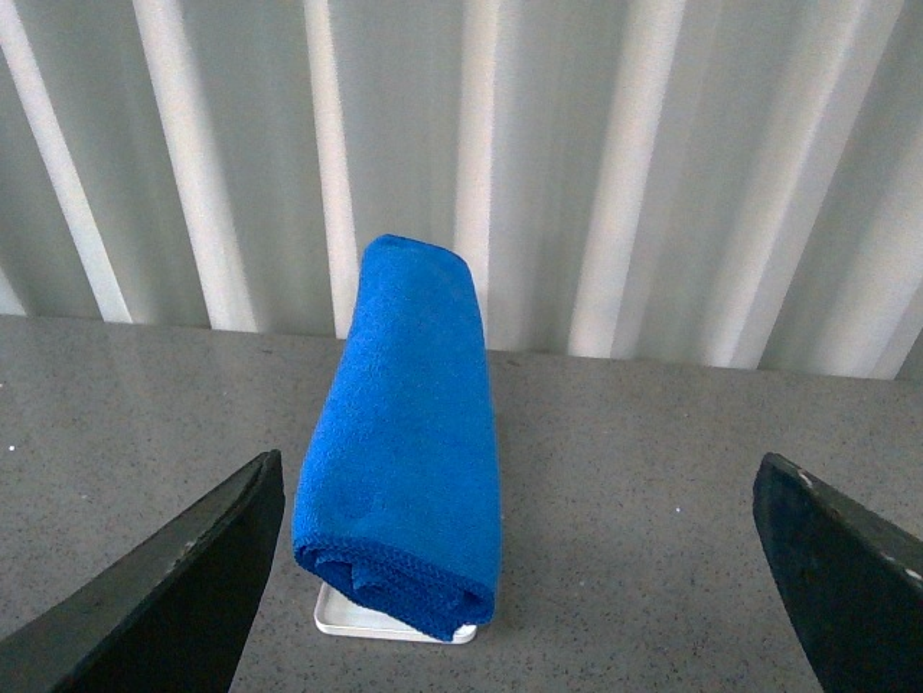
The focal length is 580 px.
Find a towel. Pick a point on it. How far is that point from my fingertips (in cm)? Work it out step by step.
Where the fingertips would meet: at (511, 476), depth ≈ 10.2 cm
Towel: at (407, 435), depth ≈ 31.4 cm
Forward = object depth - fingertip depth = 31.4 - 10.2 = 21.2 cm
Right of the fingertips ≈ -3.8 cm
Down from the fingertips ≈ 2.2 cm
Straight-line distance = √(forward² + right² + down²) = √(21.2² + (-3.8)² + 2.2²) = 21.6 cm
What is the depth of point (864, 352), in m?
0.647
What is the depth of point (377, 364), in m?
0.355
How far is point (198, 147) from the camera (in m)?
0.568
